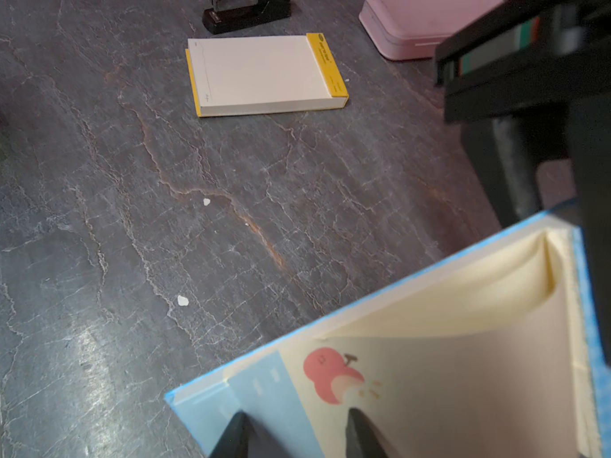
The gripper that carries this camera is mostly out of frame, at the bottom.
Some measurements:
Q: Is the black stapler @ (225, 26) on the gripper's right or left side?
A: Left.
Q: I'd like to know the vertical offset, gripper frame, from my fingers' line to the black stapler @ (225, 26). Round it.
A: 6 inches up.
Q: Tell me the along-axis distance from the gripper's tips to the black stapler @ (225, 26). Round it.
A: 13 inches.
